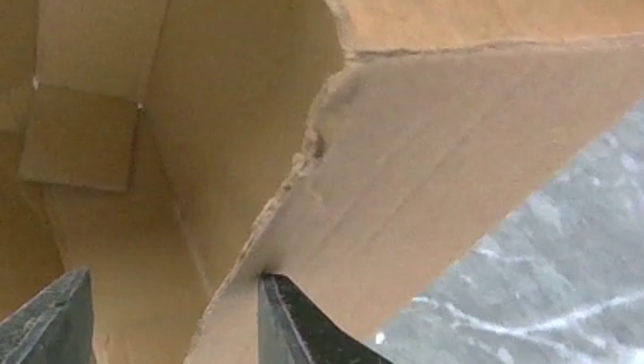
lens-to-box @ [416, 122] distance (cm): 11.4
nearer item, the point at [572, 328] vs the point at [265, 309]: point at [265, 309]
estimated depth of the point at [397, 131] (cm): 11.4
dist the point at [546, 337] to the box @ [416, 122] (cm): 25.1
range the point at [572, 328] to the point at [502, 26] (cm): 26.2
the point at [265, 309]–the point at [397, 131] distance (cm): 3.7
